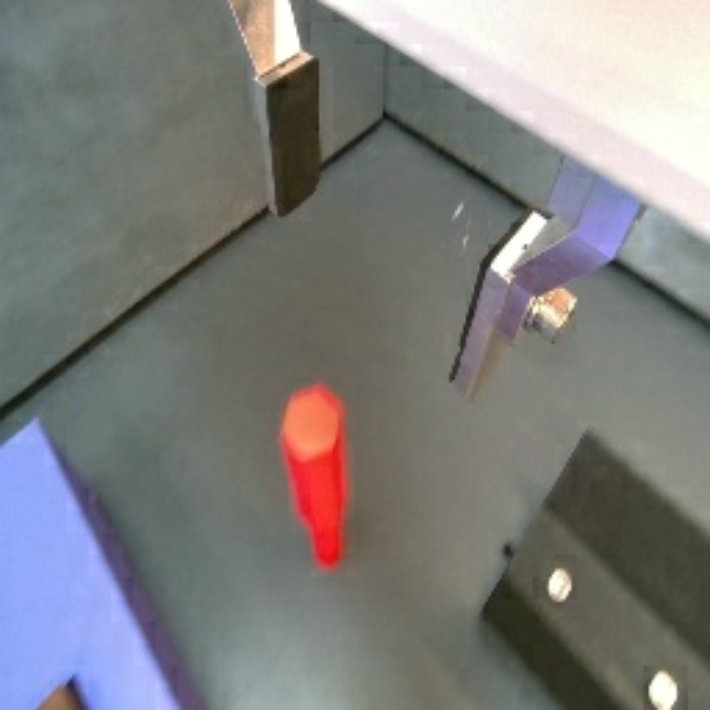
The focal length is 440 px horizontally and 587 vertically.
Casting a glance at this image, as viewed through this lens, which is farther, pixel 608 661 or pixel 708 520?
pixel 708 520

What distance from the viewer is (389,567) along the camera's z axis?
23.2 cm

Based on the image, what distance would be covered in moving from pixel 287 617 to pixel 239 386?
11.6 centimetres

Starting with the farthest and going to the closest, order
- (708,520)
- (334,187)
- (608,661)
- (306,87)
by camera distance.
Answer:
(334,187) → (708,520) → (608,661) → (306,87)

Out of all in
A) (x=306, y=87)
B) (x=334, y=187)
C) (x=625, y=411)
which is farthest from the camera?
(x=334, y=187)

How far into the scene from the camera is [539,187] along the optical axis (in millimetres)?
359

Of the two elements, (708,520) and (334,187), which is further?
(334,187)

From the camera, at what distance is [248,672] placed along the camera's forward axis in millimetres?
209

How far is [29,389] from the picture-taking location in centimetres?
28.7

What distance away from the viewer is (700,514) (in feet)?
0.796

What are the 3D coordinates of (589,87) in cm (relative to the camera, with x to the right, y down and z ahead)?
(3.5, -2.9, 6.2)

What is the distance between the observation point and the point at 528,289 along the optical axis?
106mm

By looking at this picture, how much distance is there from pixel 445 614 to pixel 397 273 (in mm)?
188

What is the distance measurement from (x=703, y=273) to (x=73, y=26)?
17.93 inches

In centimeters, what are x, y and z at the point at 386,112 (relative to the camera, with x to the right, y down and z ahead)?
(4.1, -18.8, 44.2)

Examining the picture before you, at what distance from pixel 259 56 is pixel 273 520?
18.4cm

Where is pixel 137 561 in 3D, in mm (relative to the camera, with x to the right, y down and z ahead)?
(-115, 84, 236)

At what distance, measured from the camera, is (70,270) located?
295 millimetres

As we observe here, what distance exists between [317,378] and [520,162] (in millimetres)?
227

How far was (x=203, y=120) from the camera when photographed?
34.0 centimetres

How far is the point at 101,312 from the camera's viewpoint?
30.5 centimetres

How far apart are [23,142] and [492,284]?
12.36 inches
